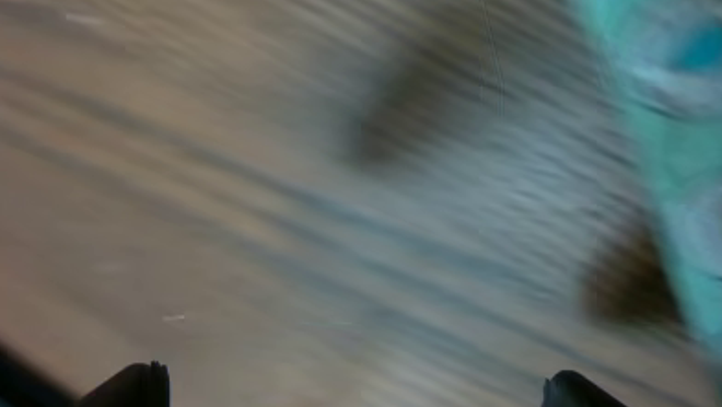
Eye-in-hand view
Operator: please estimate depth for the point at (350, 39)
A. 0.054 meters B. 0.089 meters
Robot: B.
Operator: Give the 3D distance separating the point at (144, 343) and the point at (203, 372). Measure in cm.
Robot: 2.3 centimeters
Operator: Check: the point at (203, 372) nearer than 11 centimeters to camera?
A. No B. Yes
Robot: A.
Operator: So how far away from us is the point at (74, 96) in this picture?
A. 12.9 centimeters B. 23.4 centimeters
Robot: A.
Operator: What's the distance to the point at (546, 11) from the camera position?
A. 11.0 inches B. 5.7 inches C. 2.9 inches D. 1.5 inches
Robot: C.
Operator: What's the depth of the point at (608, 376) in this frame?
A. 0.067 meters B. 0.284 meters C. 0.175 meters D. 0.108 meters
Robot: D.
